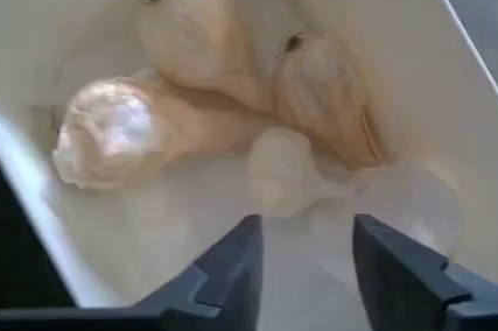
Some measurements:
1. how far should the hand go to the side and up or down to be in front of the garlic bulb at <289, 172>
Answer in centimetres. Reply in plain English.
Needs 0.7 centimetres left and 0.1 centimetres up to point at the garlic bulb at <289, 172>.
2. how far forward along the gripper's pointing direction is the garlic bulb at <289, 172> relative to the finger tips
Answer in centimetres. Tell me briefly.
It's 4.3 centimetres.
